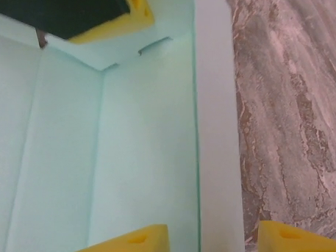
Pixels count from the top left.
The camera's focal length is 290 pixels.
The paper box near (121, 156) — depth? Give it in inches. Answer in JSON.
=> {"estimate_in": 6.3}
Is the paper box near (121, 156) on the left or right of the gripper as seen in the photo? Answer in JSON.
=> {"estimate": "left"}
